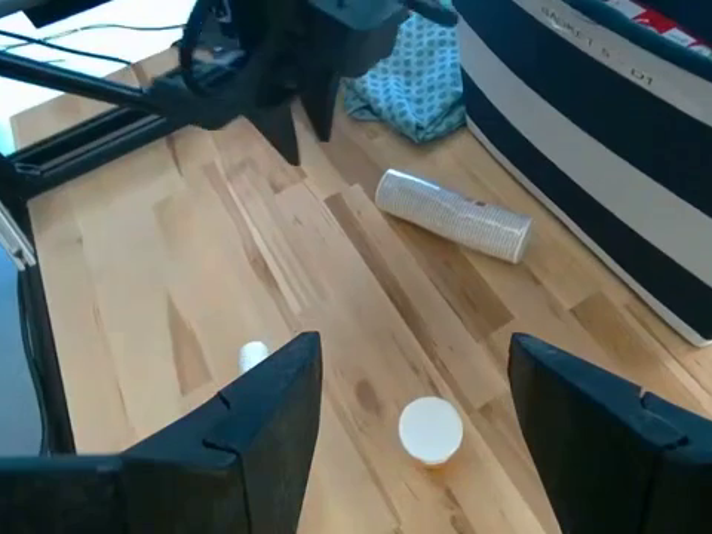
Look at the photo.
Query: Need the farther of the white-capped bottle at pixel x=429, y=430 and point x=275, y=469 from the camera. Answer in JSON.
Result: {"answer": "white-capped bottle at pixel x=429, y=430"}
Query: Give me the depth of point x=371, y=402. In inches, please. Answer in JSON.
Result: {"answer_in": 16.7}
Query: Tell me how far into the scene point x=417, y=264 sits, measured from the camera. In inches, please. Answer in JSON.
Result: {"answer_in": 19.3}
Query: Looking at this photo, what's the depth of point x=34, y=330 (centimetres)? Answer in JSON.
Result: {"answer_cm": 52.4}
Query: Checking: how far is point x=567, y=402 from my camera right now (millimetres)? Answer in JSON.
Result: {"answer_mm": 77}
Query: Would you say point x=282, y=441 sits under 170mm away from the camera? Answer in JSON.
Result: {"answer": true}
